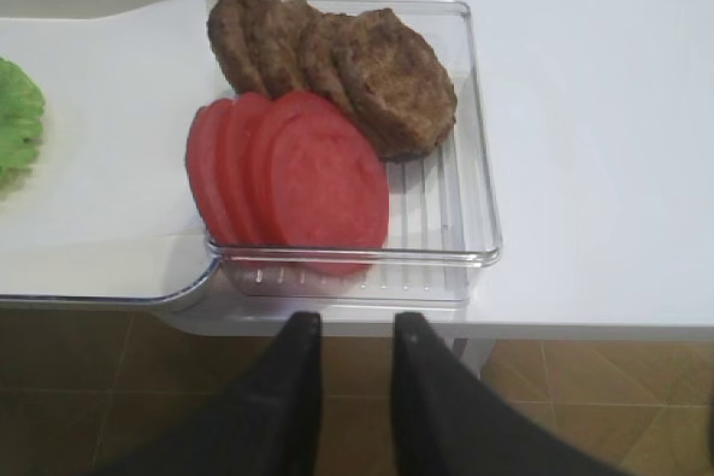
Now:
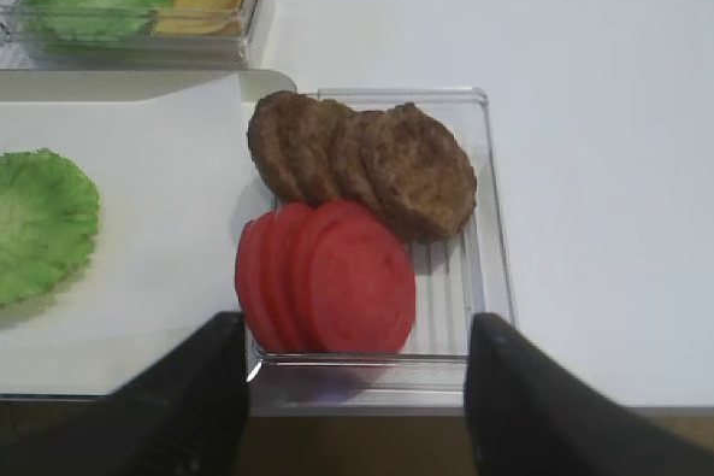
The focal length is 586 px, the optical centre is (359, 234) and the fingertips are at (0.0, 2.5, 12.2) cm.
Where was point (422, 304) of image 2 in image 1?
[395, 221]
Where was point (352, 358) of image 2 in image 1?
[317, 256]
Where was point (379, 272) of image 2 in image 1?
[350, 175]
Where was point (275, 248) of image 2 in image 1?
[232, 136]
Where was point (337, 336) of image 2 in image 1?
[301, 234]
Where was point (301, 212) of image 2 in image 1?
[263, 104]
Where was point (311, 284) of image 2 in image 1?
[272, 176]
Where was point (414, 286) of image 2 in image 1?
[388, 198]
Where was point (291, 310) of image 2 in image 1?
[249, 202]
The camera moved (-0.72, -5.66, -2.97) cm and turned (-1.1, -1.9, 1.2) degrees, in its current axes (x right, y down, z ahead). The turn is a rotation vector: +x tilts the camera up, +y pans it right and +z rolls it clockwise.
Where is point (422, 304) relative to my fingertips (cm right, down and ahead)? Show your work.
Match in image 1: (395, 221)
Lens distortion: small
With the camera's turn undone = (395, 221) rotated by (1.1, 1.9, -1.2) degrees = (414, 209)
Disparity in y = 209 - 304 = -95 px
Pixels from centre = 209 - 234 = -25 px
Depth = (focal length × move down - pixels from centre × move ahead) / disparity = (586 × (-5.66) - (-25) × (-2.97)) / (-95) = (-3316.76 - 74.25) / (-95) = -3391.01 / (-95) = 35.7 cm
Right of the camera = (x - centre x) × depth / focal length = (422 - 359) × 35.7 / 586 = 3.8 cm
Down from the camera = (y - centre y) × depth / focal length = (304 - 234) × 35.7 / 586 = 4.3 cm
From the fingertips = (right, down, depth) - fingertips = (3.8, 4.3, 35.7) - (0.0, 2.5, 12.2) = (3.8, 1.8, 23.5) cm
Is that point where the fingertips would close? no
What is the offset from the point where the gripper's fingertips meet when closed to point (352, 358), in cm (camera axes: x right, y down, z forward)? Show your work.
Match in image 1: (317, 256)
Lens distortion: small
With the camera's turn undone = (317, 256) rotated by (1.1, 1.9, -1.2) degrees = (337, 245)
Disparity in y = 245 - 358 = -113 px
Pixels from centre = 245 - 234 = 11 px
Depth = (focal length × move down - pixels from centre × move ahead) / disparity = (586 × (-5.66) - 11 × (-2.97)) / (-113) = (-3316.76 - (-32.67)) / (-113) = -3284.09 / (-113) = 29.1 cm
Right of the camera = (x - centre x) × depth / focal length = (352 - 359) × 29.1 / 586 = -0.3 cm
Down from the camera = (y - centre y) × depth / focal length = (358 - 234) × 29.1 / 586 = 6.2 cm
From the fingertips = (right, down, depth) - fingertips = (-0.3, 6.2, 29.1) - (0.0, 2.5, 12.2) = (-0.3, 3.7, 16.9) cm
Is that point where the fingertips would close? no
